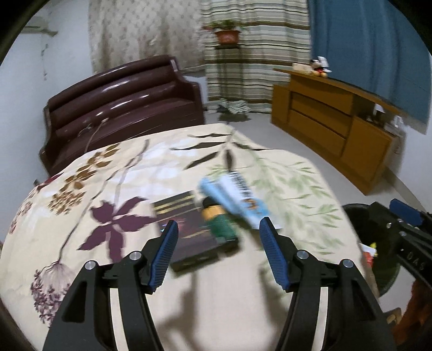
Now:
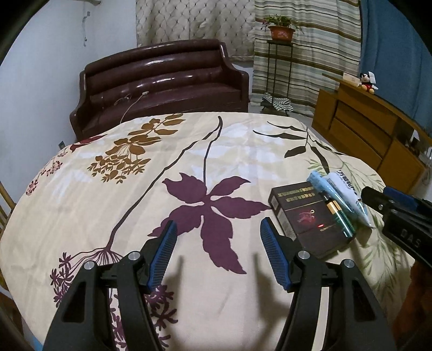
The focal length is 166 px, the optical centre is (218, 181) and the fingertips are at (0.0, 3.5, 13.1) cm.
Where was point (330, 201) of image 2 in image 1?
[208, 207]
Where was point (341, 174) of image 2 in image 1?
[234, 175]
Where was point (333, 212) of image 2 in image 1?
[207, 218]
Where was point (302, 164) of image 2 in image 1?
[202, 172]
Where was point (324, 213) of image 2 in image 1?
[196, 220]
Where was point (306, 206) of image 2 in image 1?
[178, 216]
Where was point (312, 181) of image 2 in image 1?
[198, 189]
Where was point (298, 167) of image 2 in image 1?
[195, 176]
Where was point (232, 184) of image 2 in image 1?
[131, 204]
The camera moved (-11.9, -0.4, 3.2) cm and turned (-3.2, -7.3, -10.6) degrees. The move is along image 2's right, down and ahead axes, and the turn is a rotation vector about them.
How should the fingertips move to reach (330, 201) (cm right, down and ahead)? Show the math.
Match in image 1: (208, 207)
Lens distortion: too large to triangulate
Depth ≈ 15.7 cm
Right of the camera ≈ 12.7 cm
Down from the camera ≈ 2.3 cm
Offset = (right, down, depth) - fingertips = (12.7, 2.3, 15.7) - (0.0, 3.5, 13.1) = (12.7, -1.2, 2.6) cm
Between the fingers? no
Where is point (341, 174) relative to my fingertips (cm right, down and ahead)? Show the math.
Match in image 1: (234, 175)
Lens distortion: too large to triangulate
Depth ≈ 18.3 cm
Right of the camera ≈ 17.0 cm
Down from the camera ≈ -1.0 cm
Offset = (right, down, depth) - fingertips = (17.0, -1.0, 18.3) - (0.0, 3.5, 13.1) = (17.0, -4.5, 5.2) cm
Between the fingers? no
